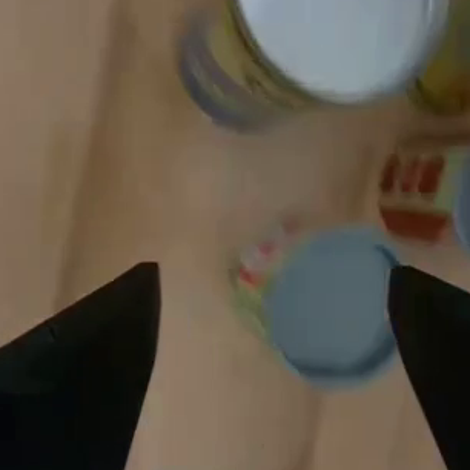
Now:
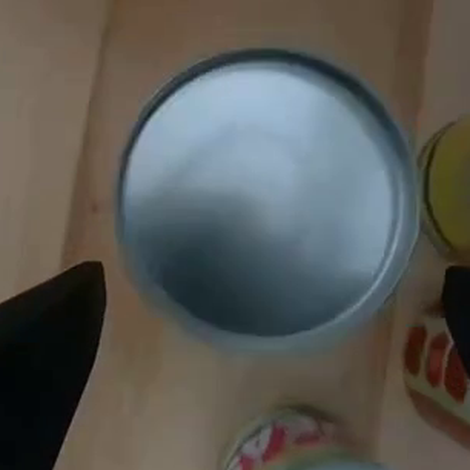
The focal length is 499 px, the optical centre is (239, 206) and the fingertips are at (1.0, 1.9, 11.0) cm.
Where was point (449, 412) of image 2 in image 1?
[416, 214]
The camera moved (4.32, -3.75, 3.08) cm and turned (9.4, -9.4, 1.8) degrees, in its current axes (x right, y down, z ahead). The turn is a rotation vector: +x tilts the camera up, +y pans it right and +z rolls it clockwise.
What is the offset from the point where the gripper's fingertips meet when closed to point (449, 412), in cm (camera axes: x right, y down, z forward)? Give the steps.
In image 1: (416, 214)
Lens distortion: small
Corrected for the turn = (416, 214) rotated by (-9.4, 9.4, -1.8) degrees = (520, 293)
Shift in y = 293 - 412 = -119 px
Pixels from centre = 293 - 206 = 87 px
Depth = (focal length * move down - pixels from centre * move ahead) / shift = (499 * (-3.75) - 87 * 3.08) / (-119) = (-1871.25 - 267.96) / (-119) = -2139.21 / (-119) = 18.0 cm
Right of the camera = (x - centre x) * depth / focal length = (449 - 239) * 18.0 / 499 = 7.6 cm
Down from the camera = (y - centre y) * depth / focal length = (412 - 206) * 18.0 / 499 = 7.4 cm
Offset = (right, down, depth) - fingertips = (7.6, 7.4, 18.0) - (1.0, 1.9, 11.0) = (6.6, 5.5, 7.0) cm
Would closing now pinch that exact spot? no
